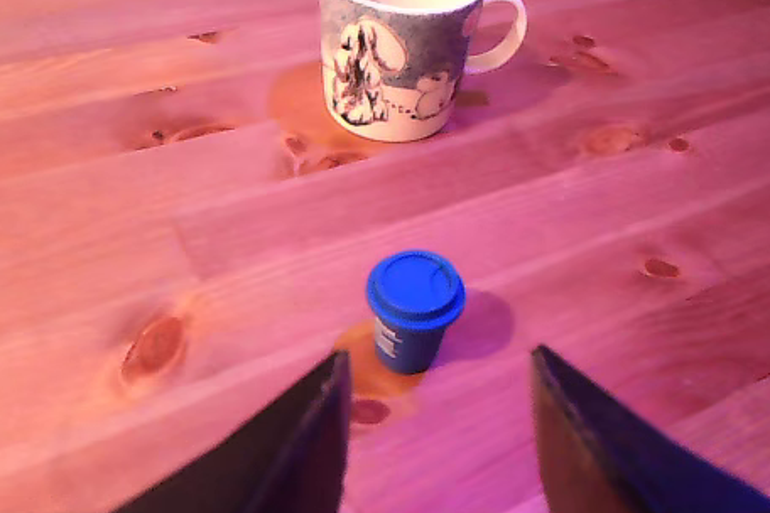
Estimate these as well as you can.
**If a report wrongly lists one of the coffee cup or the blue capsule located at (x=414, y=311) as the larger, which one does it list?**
The blue capsule

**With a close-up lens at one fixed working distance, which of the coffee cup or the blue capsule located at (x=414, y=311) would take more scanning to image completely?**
The coffee cup

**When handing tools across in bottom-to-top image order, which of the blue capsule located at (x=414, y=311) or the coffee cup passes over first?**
The blue capsule

